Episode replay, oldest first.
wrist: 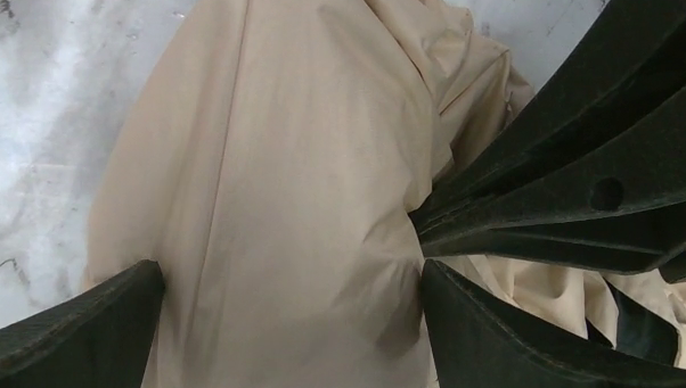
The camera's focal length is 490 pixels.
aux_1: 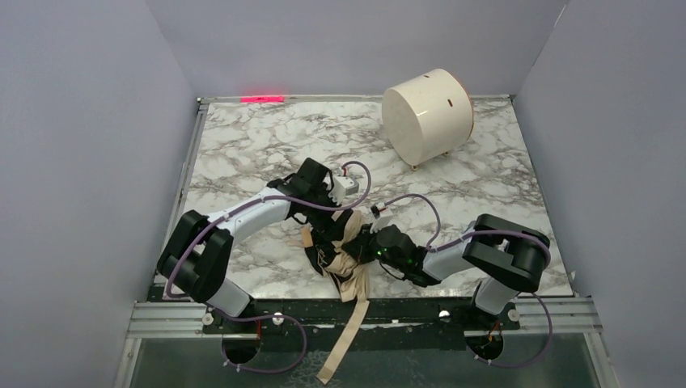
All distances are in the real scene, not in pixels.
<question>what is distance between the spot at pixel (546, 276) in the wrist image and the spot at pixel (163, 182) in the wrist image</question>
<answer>~15.7 centimetres</answer>
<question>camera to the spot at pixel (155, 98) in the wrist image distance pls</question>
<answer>Estimated at 12.9 centimetres.</answer>
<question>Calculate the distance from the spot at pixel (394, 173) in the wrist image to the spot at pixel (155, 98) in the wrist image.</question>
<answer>I'd say 6.6 centimetres.</answer>
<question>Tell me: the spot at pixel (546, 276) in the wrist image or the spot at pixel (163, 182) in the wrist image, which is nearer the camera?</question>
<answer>That would be the spot at pixel (163, 182) in the wrist image.</answer>
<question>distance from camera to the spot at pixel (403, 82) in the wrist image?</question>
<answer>The spot at pixel (403, 82) in the wrist image sits about 13.6 centimetres away.</answer>
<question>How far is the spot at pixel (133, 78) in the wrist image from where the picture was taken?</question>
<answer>Depth: 16.2 centimetres.</answer>
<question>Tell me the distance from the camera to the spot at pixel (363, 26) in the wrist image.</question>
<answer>It's roughly 12.9 centimetres from the lens.</answer>
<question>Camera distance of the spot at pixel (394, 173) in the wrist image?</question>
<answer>13.2 centimetres, roughly.</answer>
